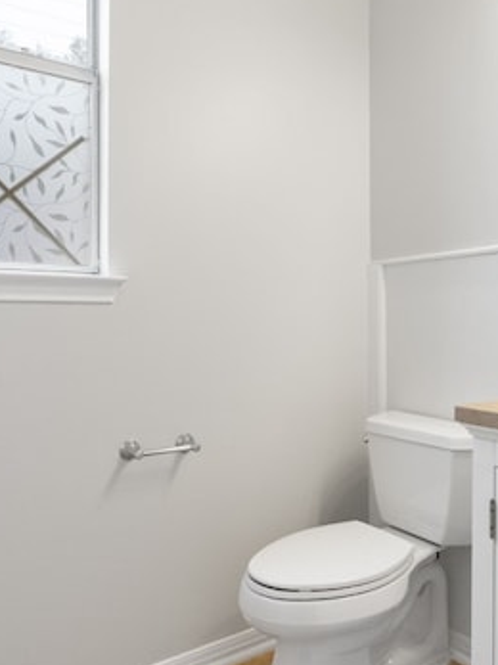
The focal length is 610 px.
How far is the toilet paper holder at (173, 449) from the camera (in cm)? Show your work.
Endpoints: (118, 453), (199, 443)
Actual size ≈ 23.3 cm
Size in the image = √((199 − 118)² + (453 − 443)²) = 82 px
Distance = focal length × actual size ÷ size in the image = 610 × 23.3 ÷ 82 = 173.3 cm
